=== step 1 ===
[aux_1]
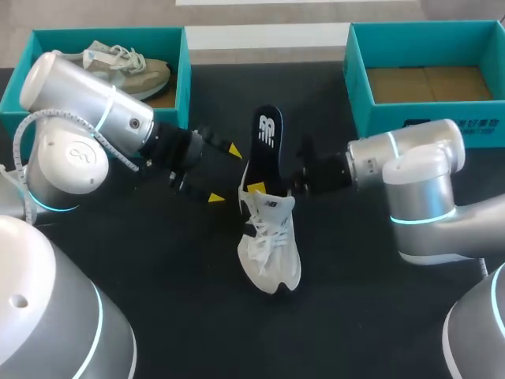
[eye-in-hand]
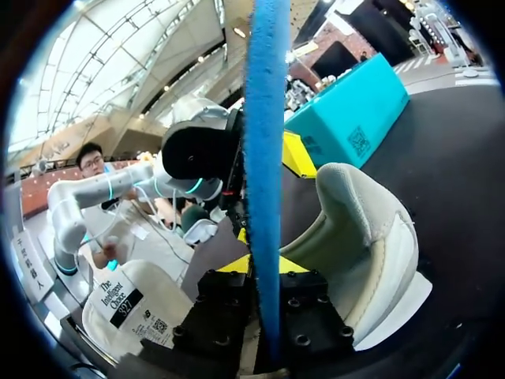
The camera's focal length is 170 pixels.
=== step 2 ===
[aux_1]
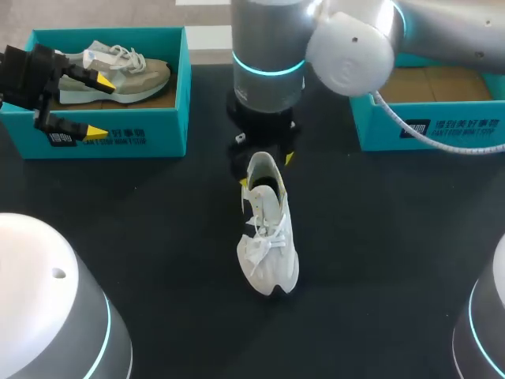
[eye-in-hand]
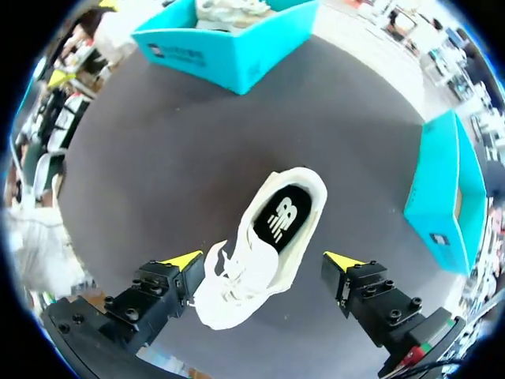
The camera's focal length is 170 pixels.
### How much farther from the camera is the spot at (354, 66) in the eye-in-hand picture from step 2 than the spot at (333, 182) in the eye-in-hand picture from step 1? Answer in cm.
21.0

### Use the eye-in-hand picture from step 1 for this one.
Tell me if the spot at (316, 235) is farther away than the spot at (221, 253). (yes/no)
no

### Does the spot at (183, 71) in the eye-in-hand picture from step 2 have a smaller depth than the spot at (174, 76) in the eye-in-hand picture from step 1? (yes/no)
yes

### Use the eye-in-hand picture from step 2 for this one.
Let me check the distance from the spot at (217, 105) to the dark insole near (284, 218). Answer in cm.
23.8

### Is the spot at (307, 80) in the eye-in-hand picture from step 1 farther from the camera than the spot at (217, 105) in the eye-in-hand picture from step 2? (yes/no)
yes

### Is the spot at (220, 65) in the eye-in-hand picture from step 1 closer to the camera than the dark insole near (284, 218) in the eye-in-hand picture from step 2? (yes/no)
no

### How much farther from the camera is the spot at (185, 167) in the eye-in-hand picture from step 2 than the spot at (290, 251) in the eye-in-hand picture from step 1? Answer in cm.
14.1

